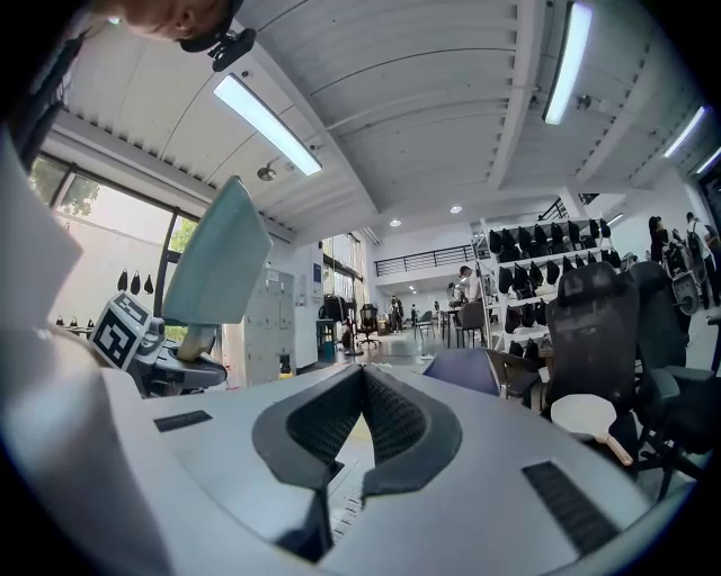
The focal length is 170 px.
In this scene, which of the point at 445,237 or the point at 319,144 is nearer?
the point at 319,144

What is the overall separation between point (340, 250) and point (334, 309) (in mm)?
1719

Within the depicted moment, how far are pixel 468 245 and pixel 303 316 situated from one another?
4.392 m

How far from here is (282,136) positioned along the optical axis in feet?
3.664

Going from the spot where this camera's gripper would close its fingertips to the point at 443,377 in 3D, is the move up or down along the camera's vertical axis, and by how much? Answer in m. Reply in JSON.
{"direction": "down", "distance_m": 0.498}

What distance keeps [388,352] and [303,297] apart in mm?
2064

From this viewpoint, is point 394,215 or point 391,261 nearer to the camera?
point 394,215

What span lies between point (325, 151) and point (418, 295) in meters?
4.164

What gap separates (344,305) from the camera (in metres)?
4.385

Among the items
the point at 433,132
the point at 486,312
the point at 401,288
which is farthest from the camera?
the point at 401,288

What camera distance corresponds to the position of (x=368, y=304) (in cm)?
443.1

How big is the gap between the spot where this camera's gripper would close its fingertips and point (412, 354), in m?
3.413

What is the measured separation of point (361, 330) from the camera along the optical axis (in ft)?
14.194

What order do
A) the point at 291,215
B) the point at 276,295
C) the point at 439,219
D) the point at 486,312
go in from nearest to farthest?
the point at 486,312
the point at 276,295
the point at 291,215
the point at 439,219

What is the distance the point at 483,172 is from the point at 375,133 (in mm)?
1747

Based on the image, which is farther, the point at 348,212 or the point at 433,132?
the point at 348,212

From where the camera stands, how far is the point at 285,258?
129.08 inches

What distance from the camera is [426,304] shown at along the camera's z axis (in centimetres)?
463.5

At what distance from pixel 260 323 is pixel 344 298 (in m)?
2.699

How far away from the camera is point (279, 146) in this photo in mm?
1212

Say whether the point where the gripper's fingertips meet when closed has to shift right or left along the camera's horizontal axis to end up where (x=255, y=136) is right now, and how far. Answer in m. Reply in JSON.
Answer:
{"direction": "left", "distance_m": 1.137}

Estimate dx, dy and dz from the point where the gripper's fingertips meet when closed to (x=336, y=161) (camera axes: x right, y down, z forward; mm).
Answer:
(-321, -1553, 1749)

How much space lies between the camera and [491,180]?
2036 mm

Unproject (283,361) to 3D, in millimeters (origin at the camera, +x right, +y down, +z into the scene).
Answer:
(-257, 261, 494)

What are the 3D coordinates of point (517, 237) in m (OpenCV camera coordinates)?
(1.758, -0.496, 1.506)

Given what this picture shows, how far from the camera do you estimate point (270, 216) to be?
2816mm

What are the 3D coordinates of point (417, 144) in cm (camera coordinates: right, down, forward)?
(64.4, -161.4, 163.4)
